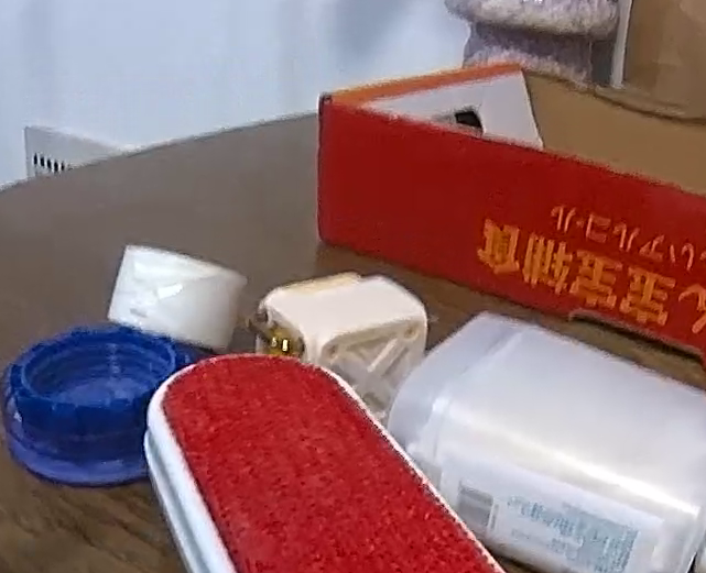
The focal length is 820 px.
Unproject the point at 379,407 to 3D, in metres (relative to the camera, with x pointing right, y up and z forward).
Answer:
(0.008, -0.037, 0.246)

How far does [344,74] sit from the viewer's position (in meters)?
0.843

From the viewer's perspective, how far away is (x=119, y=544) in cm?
19.7

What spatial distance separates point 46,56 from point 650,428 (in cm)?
121.4

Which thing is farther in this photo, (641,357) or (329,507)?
(641,357)

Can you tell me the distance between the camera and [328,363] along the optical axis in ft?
0.750

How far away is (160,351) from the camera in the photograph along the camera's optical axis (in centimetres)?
24.5

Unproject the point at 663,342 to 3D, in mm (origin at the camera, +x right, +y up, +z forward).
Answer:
(126, -20, 316)

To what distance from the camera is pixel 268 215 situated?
43.5cm

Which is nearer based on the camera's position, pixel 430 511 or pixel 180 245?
pixel 430 511

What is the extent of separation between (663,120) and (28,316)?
1.294 ft

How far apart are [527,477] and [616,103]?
15.33 inches

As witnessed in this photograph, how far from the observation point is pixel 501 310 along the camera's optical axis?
1.120 ft

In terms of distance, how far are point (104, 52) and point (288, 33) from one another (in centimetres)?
35.9

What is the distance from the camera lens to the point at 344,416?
6.87 inches

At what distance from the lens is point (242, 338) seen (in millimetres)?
298

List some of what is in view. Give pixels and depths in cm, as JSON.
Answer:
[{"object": "red lint brush", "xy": [344, 549], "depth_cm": 13.6}]

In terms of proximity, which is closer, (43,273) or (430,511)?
(430,511)
